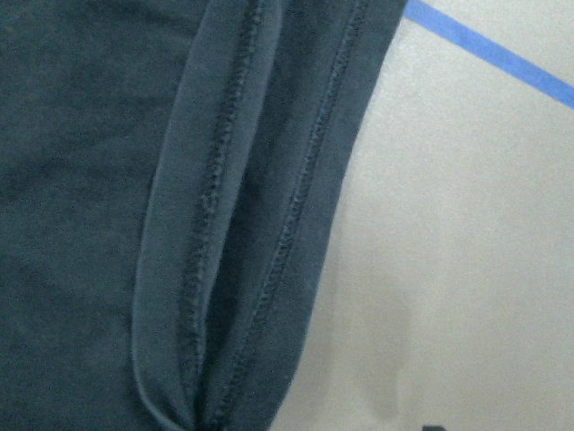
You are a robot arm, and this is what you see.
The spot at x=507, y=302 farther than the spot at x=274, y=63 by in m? 0.029 meters
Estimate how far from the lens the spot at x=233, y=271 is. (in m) 0.146 meters
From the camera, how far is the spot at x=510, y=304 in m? 0.185 meters
